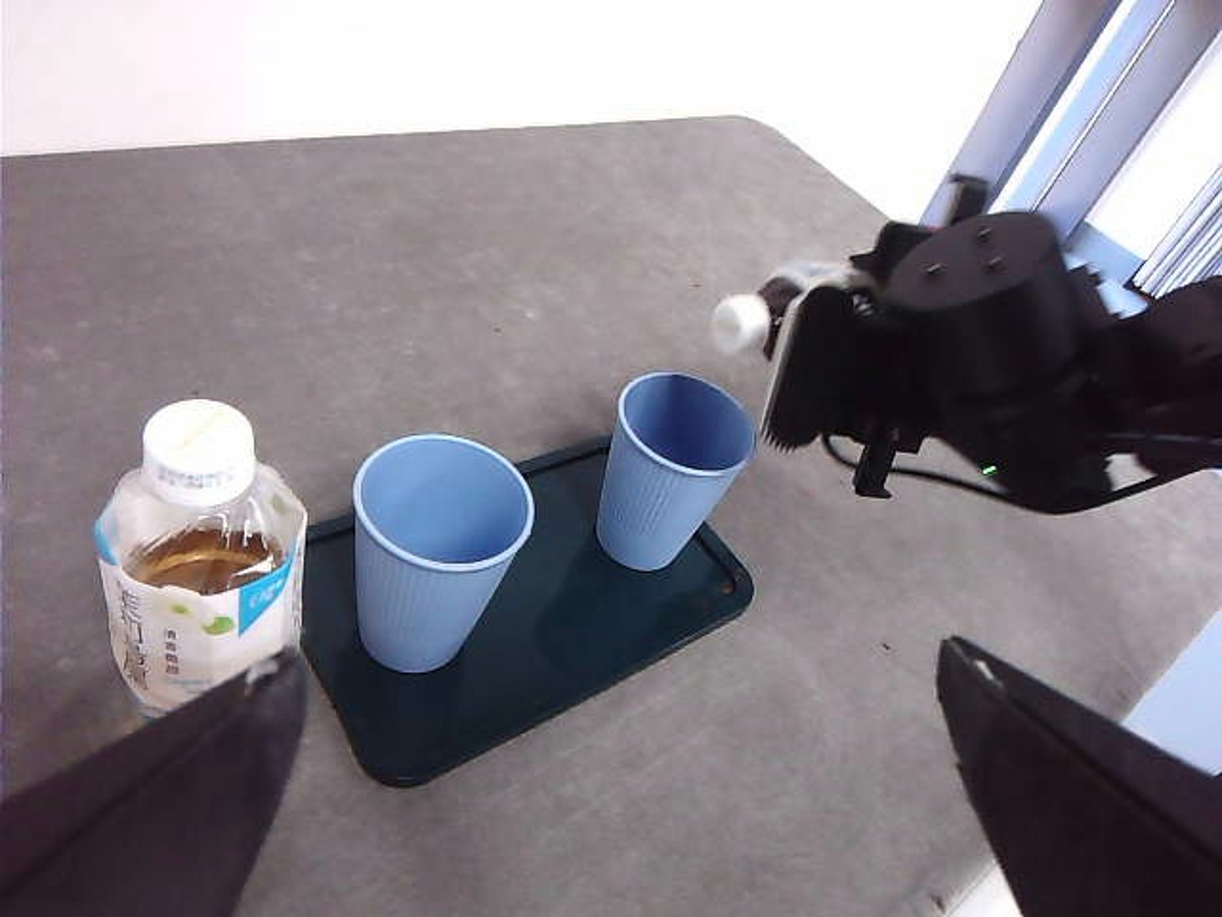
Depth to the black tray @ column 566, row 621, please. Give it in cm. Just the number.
51.4

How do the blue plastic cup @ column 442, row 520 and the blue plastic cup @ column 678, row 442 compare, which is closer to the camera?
blue plastic cup @ column 442, row 520

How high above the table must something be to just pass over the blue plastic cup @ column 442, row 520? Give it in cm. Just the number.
11.0

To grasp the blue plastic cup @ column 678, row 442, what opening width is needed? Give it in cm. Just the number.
7.0

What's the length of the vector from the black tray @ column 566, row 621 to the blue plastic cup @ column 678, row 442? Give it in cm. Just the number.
13.2

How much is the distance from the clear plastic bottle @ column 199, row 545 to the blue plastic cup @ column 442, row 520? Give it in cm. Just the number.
18.3

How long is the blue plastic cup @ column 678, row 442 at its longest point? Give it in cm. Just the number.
12.5

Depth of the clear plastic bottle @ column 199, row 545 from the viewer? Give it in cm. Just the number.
27.8

